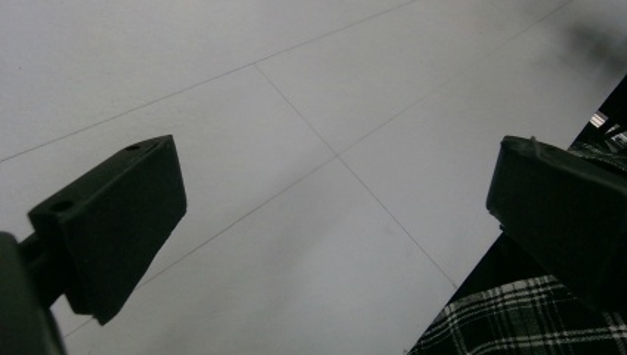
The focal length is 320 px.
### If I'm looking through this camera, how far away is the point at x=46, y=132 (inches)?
6.8 in

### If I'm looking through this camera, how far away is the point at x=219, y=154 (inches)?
7.5 in

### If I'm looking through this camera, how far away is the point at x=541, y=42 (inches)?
13.8 in

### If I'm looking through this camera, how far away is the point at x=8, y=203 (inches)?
5.9 in

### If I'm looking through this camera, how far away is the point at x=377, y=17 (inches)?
11.7 in

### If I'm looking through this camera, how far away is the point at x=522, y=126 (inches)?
10.8 in

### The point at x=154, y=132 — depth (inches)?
7.4 in

